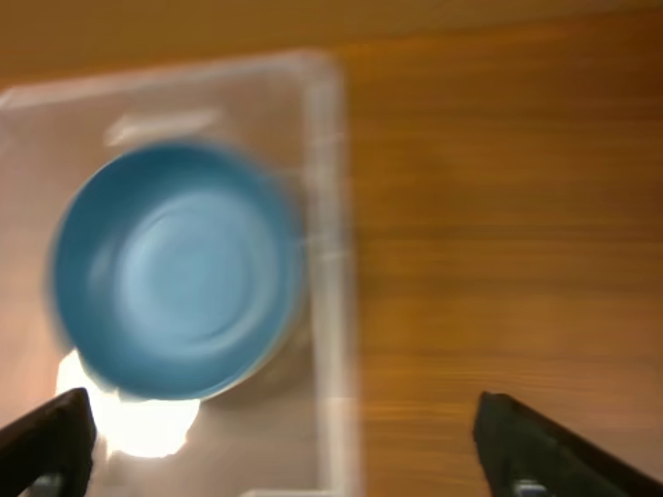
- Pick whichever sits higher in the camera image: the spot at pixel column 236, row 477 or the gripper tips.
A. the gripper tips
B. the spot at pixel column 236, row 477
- A
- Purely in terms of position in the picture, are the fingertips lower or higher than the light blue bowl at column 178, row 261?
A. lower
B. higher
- A
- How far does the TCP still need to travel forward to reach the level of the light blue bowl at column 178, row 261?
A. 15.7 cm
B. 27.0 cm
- B
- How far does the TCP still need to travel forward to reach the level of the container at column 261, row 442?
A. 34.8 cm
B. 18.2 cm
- B
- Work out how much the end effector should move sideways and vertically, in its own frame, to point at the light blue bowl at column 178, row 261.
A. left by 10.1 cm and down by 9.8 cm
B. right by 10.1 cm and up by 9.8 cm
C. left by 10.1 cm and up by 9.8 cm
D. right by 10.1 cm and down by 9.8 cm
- A
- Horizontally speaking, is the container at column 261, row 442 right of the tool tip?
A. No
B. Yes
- A
